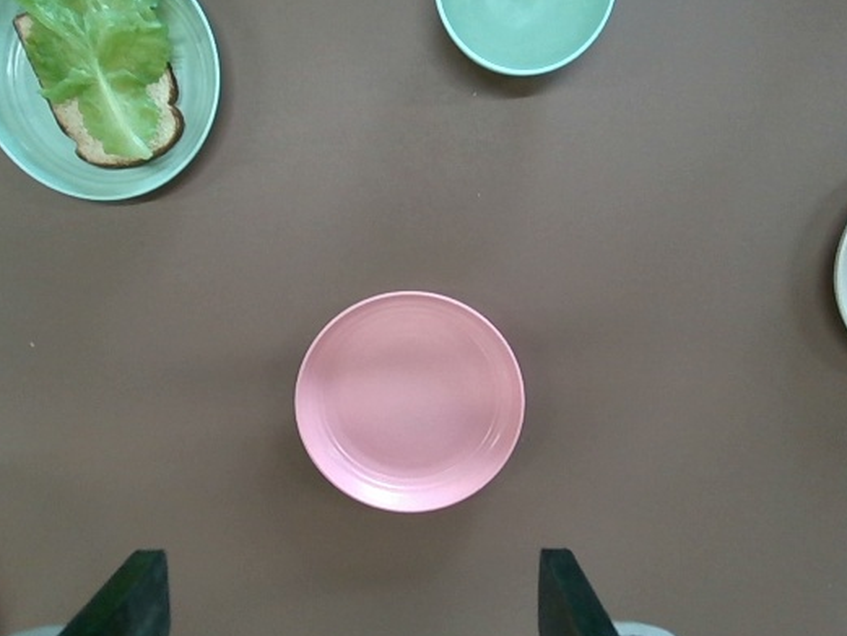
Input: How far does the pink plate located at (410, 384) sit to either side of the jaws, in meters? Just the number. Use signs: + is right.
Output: 0.023
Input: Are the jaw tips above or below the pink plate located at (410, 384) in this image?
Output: below
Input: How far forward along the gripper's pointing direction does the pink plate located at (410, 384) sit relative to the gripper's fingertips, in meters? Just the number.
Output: 0.398
